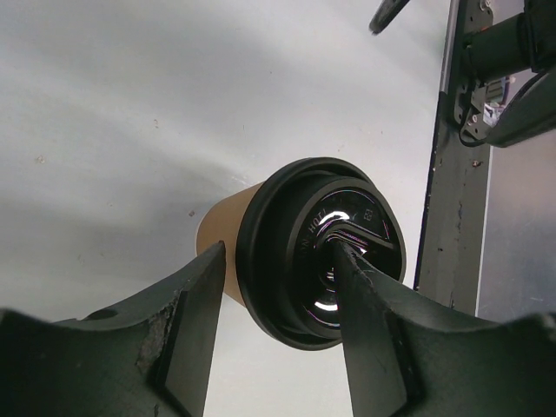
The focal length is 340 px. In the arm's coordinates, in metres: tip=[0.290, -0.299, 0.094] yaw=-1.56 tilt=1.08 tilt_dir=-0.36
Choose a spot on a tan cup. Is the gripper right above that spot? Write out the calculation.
Tan cup: at (221, 223)
Where the gripper would land: (276, 251)
Gap right in the picture ≈ -0.008 m
Gap up in the picture ≈ 0.014 m
Picture right, in the arm's axes = (cos(yaw), sin(yaw)) = (cos(-1.56), sin(-1.56)) = (0.011, -1.000)
Picture up, in the arm's axes = (-sin(yaw), cos(yaw)) = (1.000, 0.011)
Move = gap right · picture right + gap up · picture up = -0.008 · (0.011, -1.000) + 0.014 · (1.000, 0.011) = (0.014, 0.008) m
New position = tip + move = (0.290, -0.299) + (0.014, 0.008) = (0.304, -0.291) m
Distance to move = √(0.014² + 0.008²) = 0.016 m
Lined up (within 0.02 m)? 0.016 < 0.02, so yes
